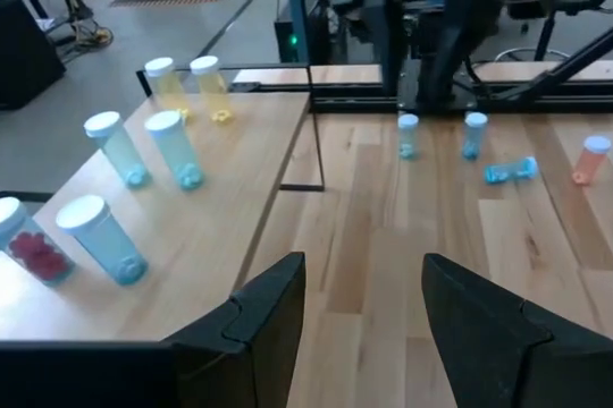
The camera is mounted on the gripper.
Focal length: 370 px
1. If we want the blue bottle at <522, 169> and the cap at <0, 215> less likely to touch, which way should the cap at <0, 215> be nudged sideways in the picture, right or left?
left
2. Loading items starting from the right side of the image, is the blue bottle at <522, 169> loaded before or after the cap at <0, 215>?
before
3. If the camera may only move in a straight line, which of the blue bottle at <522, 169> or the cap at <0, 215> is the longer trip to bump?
the blue bottle
